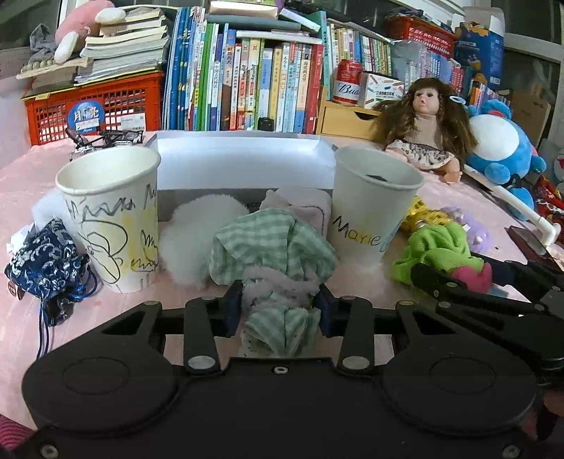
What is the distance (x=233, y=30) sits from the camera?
1.518 feet

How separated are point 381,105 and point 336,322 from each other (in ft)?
2.108

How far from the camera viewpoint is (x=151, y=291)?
0.562 feet

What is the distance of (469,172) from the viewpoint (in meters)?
0.472

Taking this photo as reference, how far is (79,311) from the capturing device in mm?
139

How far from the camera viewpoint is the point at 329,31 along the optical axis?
534mm

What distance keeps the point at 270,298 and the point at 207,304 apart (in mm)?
36

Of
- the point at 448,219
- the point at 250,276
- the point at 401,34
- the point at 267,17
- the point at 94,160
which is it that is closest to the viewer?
the point at 250,276

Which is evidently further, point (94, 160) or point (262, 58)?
point (262, 58)

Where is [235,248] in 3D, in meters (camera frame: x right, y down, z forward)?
(-0.024, 0.014, 0.139)

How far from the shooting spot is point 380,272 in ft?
0.714

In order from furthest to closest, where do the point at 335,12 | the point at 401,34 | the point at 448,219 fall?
the point at 401,34 → the point at 335,12 → the point at 448,219

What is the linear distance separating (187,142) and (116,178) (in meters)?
0.266

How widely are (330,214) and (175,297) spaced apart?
136mm

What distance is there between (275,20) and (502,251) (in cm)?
62.9

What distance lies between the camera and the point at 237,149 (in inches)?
17.06

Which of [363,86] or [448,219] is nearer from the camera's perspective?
[448,219]

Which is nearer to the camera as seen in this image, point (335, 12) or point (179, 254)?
point (179, 254)

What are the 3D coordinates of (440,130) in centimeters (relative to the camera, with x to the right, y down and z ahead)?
(35.1, -20.1, 47.6)

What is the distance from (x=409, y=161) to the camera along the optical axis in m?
0.495

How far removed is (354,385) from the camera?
0.051 meters

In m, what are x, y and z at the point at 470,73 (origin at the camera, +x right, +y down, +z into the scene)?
(0.616, -0.482, 0.585)

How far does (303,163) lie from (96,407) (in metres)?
0.408
